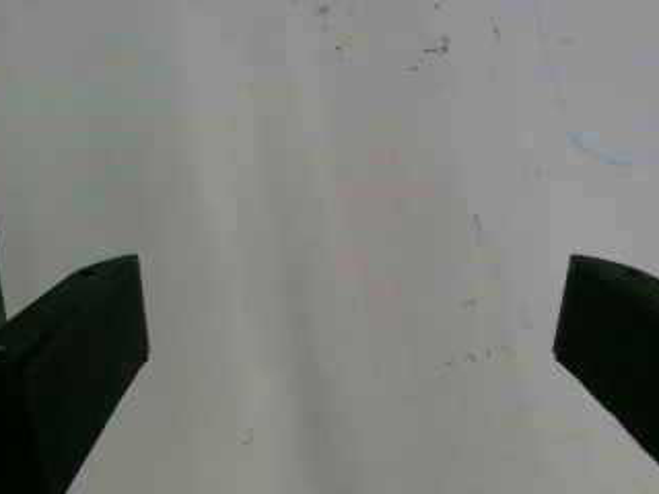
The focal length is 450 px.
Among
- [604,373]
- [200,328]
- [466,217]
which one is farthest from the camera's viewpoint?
[466,217]

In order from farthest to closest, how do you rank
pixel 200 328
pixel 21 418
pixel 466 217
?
pixel 466 217 > pixel 200 328 > pixel 21 418

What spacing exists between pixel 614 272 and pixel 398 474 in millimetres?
167

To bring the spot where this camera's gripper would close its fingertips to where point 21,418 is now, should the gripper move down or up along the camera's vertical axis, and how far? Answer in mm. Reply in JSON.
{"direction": "down", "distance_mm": 17}

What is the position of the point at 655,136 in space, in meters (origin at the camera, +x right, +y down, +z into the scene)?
(0.176, -0.060, 0.248)

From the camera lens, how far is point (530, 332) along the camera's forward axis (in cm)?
23.0

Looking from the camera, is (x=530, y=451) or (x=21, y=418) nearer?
(x=21, y=418)

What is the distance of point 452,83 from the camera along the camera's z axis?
0.778ft

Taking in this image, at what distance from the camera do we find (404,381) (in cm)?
22.0

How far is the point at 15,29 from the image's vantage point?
213mm

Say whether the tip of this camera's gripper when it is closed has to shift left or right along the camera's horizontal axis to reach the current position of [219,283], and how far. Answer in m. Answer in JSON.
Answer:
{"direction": "left", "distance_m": 0.057}

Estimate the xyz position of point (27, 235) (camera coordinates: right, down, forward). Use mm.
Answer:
(-143, -5, 205)

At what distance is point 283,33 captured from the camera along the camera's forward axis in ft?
0.751

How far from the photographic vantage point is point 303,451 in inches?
8.32

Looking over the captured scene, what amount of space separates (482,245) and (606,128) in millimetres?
96

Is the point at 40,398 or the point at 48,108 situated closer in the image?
the point at 40,398

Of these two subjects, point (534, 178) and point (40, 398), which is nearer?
point (40, 398)

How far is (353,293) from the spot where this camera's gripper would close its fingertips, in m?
0.110

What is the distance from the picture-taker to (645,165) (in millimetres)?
246

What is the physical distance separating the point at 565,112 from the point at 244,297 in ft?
0.640

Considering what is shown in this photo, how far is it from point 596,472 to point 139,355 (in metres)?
0.237

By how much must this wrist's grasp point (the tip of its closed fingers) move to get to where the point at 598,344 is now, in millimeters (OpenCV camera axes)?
(48, 13, -24)

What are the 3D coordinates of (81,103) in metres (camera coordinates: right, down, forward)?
(-0.122, -0.071, 0.214)

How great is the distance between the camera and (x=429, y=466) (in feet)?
0.714

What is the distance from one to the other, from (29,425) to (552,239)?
0.780 ft

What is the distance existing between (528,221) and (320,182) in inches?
4.31

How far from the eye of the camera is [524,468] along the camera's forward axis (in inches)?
8.78
